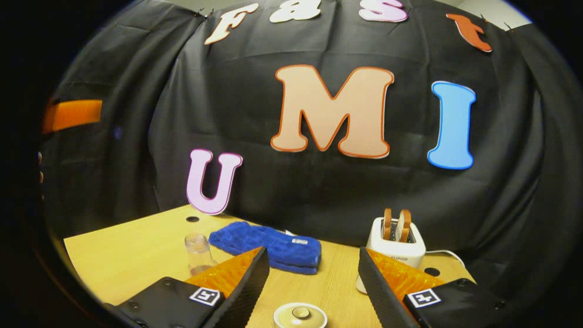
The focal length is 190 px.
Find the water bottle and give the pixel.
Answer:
[198, 252]

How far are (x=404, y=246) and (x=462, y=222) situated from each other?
0.33 meters

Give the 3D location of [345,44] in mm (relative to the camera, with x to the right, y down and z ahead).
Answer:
(170, -483, 519)

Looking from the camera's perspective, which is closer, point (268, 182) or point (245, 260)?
point (245, 260)

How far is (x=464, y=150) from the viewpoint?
383 millimetres

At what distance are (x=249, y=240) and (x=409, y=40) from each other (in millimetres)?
943

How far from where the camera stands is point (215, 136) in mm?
743

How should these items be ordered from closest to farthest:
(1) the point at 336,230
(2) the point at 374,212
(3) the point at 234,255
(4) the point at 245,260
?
(4) the point at 245,260, (3) the point at 234,255, (2) the point at 374,212, (1) the point at 336,230

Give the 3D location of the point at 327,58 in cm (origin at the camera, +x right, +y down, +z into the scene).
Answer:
(10.8, -41.9, 55.0)

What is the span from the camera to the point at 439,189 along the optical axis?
43.5cm

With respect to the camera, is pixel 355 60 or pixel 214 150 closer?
pixel 355 60

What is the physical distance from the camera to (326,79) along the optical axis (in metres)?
0.56

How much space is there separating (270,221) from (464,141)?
76.9cm

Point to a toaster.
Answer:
[395,241]

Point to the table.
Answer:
[120,258]

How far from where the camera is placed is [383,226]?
38.8cm

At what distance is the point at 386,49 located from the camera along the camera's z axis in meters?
0.47

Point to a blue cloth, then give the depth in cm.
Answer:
(272, 249), 48.2 cm

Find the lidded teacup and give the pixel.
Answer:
(300, 320)

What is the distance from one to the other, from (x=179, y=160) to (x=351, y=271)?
880 millimetres

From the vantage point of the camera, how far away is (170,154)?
75.5 centimetres

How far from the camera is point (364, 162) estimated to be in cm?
54.6
